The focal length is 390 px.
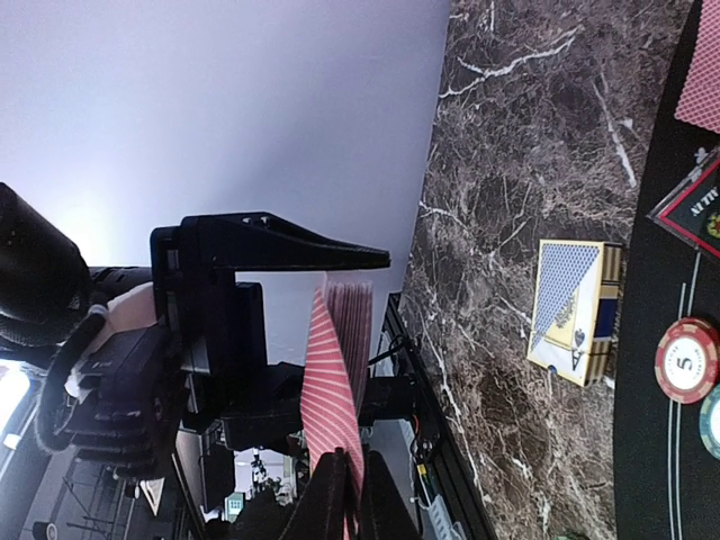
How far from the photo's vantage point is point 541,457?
254 millimetres

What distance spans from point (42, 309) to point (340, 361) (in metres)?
0.15

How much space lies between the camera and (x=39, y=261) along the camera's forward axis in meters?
0.14

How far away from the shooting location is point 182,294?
0.15 metres

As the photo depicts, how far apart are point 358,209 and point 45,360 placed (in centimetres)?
49.3

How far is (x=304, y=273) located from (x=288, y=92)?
0.982 feet

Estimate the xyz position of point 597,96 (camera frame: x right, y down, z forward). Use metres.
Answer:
(0.172, -0.121, 0.210)

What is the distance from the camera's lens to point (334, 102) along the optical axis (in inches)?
20.80

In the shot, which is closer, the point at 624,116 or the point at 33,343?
the point at 33,343

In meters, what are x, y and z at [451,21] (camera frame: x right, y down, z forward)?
(0.140, -0.340, 0.440)

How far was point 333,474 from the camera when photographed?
3.07 inches

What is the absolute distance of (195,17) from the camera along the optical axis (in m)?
0.44

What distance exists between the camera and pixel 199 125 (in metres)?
0.51

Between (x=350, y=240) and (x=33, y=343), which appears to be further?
(x=350, y=240)

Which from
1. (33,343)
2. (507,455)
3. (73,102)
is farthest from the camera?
(73,102)

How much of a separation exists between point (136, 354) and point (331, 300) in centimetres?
6.7

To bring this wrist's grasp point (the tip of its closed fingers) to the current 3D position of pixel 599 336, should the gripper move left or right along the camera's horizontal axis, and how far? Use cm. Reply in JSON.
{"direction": "right", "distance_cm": 15.3}

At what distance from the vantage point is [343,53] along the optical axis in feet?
1.63

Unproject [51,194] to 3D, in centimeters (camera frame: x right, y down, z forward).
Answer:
(-50.8, -13.0, 51.1)

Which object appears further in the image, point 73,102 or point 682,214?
point 73,102

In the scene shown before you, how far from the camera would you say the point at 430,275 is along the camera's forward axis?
1.703 ft

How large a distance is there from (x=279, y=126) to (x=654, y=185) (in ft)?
1.59

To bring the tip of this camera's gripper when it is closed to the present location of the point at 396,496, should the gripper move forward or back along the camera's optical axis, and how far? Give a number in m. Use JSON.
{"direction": "back", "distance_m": 0.024}

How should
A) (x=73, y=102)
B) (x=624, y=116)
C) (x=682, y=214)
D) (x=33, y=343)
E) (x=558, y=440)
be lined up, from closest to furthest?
(x=682, y=214)
(x=33, y=343)
(x=624, y=116)
(x=558, y=440)
(x=73, y=102)

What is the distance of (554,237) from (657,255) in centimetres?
10.2

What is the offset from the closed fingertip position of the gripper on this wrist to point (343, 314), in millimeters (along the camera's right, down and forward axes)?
(-2, -37, 38)

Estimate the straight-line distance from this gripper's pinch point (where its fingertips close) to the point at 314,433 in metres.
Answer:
0.03
